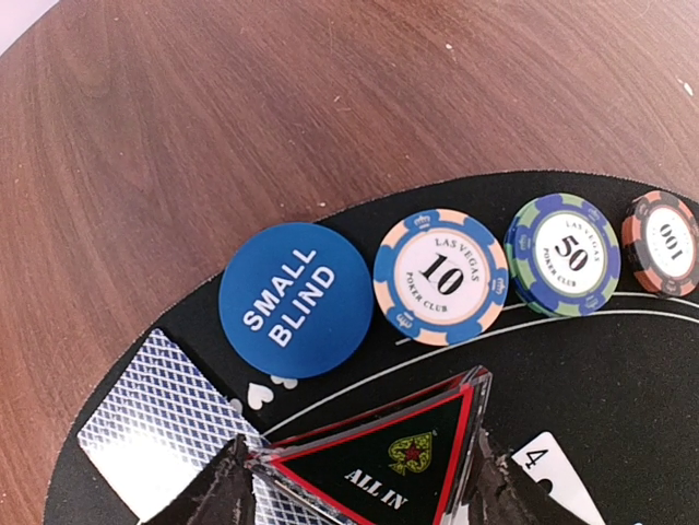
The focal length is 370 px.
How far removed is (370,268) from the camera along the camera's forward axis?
0.115 meters

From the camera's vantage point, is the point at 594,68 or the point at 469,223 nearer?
the point at 469,223

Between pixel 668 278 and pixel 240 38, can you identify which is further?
pixel 240 38

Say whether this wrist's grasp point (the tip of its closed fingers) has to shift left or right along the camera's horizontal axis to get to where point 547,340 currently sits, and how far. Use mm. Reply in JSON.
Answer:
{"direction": "right", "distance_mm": 60}

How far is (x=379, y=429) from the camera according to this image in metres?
0.089

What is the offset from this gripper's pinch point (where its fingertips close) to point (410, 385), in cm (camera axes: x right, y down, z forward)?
(1.5, -1.7, 1.4)

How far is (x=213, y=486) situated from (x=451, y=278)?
0.267 ft

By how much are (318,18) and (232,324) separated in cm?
14.0

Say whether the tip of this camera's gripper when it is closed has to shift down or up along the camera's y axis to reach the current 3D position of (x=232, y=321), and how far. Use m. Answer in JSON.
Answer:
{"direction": "up", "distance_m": 0.035}

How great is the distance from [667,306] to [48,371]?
0.251 meters

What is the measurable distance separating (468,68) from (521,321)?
10.3 cm

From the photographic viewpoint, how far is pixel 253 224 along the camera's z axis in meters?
0.124

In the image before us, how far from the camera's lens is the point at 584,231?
104mm

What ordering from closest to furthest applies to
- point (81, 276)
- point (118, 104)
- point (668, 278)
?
point (668, 278) < point (81, 276) < point (118, 104)

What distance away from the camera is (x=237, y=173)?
0.130 meters

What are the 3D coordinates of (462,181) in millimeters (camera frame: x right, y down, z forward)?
(37, -27, 121)

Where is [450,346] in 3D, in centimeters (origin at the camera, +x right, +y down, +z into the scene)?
(2.9, 2.6, 10.8)

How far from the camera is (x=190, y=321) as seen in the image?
115 mm

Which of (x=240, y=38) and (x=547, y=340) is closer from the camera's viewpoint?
(x=547, y=340)

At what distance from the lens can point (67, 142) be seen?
143 millimetres

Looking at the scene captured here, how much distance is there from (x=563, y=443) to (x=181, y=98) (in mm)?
200

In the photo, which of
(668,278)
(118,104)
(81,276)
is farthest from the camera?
(118,104)

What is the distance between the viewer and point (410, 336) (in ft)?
0.330

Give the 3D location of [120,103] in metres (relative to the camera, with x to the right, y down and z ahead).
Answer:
(-0.114, -0.076, 0.145)

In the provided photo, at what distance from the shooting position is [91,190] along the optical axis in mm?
134

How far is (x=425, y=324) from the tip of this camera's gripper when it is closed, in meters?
0.042

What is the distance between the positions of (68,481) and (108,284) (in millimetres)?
87
